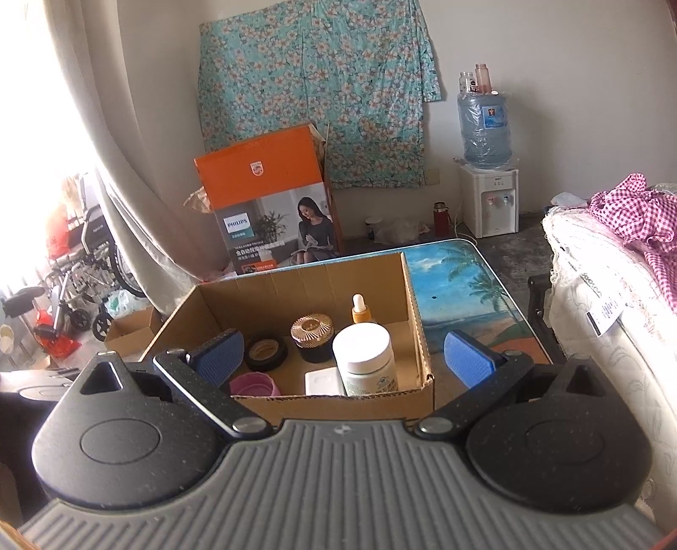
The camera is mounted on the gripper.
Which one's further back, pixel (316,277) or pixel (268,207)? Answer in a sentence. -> Pixel (268,207) is more distant.
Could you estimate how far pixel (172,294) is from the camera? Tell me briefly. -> 4.8 feet, roughly.
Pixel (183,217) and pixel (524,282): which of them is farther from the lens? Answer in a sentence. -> Pixel (183,217), it's more distant.
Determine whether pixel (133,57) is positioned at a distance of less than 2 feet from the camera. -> No
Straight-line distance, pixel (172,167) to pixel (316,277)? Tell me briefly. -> Estimated: 4.4 feet.
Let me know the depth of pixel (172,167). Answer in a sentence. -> It's 4.6 feet away.
